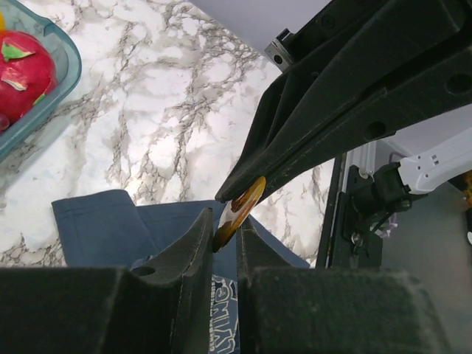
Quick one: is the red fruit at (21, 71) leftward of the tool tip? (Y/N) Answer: Y.
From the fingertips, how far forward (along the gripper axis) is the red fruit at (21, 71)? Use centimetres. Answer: About 22.7 centimetres.
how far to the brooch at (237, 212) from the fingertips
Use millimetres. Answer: About 20 millimetres.
